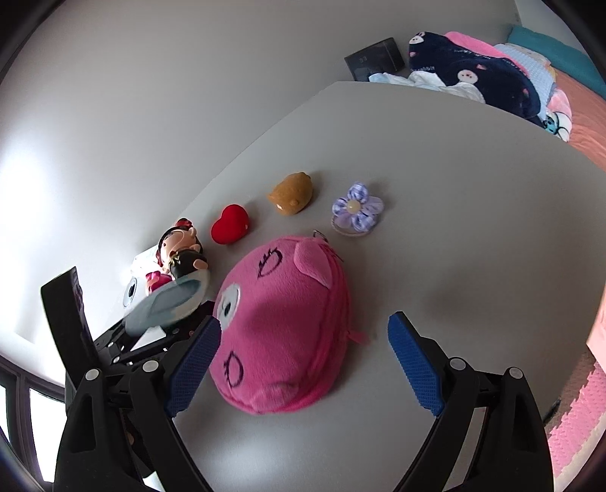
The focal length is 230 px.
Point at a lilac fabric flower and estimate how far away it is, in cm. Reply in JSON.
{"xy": [358, 210], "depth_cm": 17.2}
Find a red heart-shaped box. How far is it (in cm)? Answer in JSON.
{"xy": [232, 224], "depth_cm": 23.2}
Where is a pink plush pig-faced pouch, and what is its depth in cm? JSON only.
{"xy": [283, 303], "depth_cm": 12.1}
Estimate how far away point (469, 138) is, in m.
0.163
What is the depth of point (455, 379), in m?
0.060
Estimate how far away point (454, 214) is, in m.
0.143
